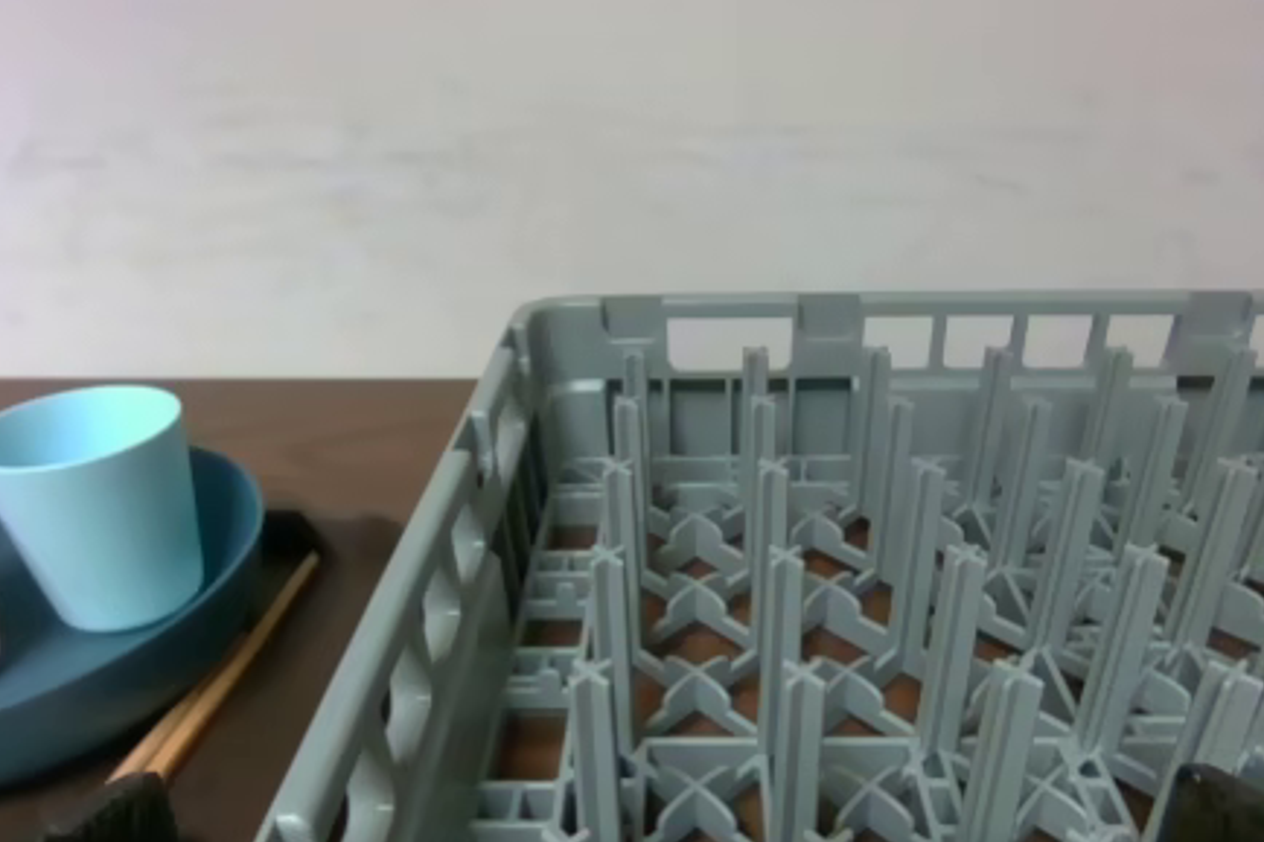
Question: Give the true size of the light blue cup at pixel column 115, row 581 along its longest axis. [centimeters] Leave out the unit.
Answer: 9.7

